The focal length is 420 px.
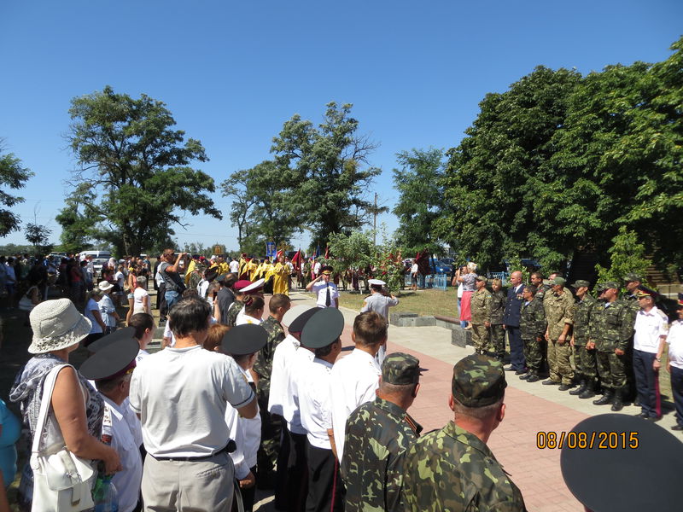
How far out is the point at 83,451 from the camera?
7.00 ft

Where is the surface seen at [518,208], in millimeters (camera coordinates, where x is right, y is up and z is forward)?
(9918, 2653, 23312)

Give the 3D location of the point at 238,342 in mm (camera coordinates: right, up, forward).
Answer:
(-798, -672, 3229)

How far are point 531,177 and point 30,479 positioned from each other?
76.6 ft

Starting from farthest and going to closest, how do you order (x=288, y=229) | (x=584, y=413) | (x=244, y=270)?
(x=288, y=229) > (x=244, y=270) > (x=584, y=413)

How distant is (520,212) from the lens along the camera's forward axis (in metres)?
22.4

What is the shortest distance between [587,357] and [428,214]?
98.5 feet

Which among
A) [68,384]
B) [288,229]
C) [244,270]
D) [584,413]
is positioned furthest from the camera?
[288,229]

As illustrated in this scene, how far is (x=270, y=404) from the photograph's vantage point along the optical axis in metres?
3.60

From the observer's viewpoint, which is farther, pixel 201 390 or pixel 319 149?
pixel 319 149

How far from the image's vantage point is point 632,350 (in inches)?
258

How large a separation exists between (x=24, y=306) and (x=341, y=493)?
24.2 feet

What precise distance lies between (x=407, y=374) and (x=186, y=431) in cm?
130

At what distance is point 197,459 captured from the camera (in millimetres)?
2410

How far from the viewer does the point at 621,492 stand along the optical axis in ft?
4.39

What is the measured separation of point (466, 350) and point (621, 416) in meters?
9.53

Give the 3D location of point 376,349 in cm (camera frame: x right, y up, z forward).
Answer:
(26, -71, 314)

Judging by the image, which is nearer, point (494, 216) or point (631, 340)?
point (631, 340)

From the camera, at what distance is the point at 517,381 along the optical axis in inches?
319

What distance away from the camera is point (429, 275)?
2989cm

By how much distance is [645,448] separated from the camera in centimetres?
139

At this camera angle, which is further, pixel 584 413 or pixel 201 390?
pixel 584 413

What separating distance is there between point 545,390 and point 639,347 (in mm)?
1891
